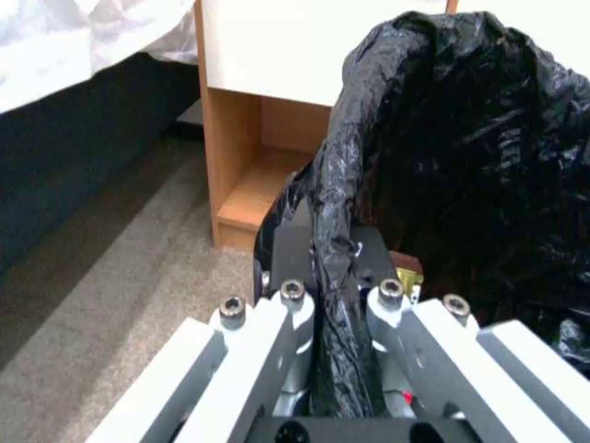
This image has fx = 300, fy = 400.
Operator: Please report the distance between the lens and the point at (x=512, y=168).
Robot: 186 mm
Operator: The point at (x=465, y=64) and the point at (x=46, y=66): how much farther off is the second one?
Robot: 133 mm
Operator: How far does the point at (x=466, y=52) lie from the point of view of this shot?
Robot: 143 mm
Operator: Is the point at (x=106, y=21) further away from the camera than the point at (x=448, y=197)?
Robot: Yes
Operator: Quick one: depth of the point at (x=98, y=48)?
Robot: 334 mm
